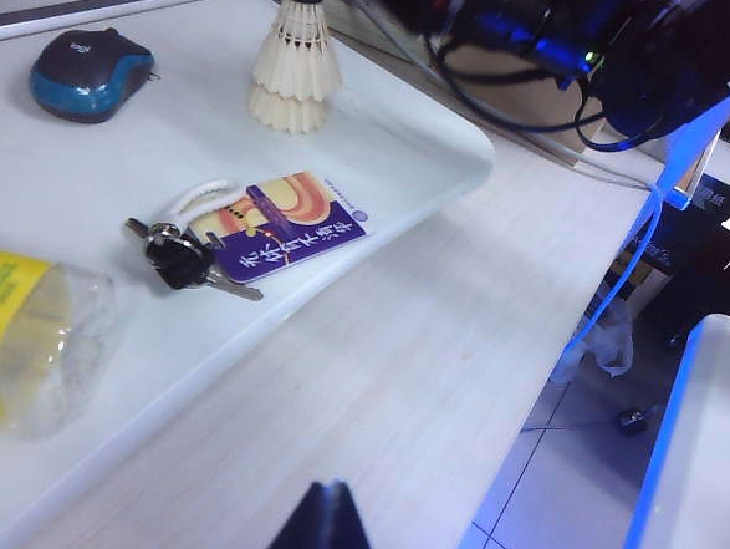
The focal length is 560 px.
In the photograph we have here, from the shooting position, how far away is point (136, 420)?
0.26 m

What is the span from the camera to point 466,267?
46.6cm

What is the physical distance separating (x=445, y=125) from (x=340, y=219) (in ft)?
0.59

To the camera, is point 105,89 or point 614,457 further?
point 614,457

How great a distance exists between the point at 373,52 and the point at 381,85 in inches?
7.36

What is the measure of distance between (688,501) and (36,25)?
57.0cm

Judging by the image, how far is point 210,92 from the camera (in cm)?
43.5

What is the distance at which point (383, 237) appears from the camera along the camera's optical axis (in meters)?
0.38

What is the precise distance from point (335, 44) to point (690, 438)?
0.45 m

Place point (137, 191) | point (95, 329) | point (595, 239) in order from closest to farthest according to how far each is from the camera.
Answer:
point (95, 329)
point (137, 191)
point (595, 239)

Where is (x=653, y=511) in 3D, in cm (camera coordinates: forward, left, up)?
(36.9, -19.1, -15.7)

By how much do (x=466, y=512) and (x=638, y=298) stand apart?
1433 millimetres

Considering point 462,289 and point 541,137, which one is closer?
point 462,289

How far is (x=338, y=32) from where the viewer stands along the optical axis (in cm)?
68.3

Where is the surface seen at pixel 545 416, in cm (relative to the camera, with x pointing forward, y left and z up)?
(130.5, -42.1, -33.1)

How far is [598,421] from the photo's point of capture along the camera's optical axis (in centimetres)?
133.7

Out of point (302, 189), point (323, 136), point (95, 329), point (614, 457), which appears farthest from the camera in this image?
point (614, 457)

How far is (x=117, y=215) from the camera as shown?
1.084 feet

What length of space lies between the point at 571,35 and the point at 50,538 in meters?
0.40

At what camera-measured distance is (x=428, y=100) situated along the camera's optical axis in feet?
1.70

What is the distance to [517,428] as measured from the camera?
0.37 meters

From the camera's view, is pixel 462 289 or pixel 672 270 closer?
pixel 462 289

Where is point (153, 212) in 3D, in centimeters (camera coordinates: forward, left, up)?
(33.9, 12.4, 3.7)
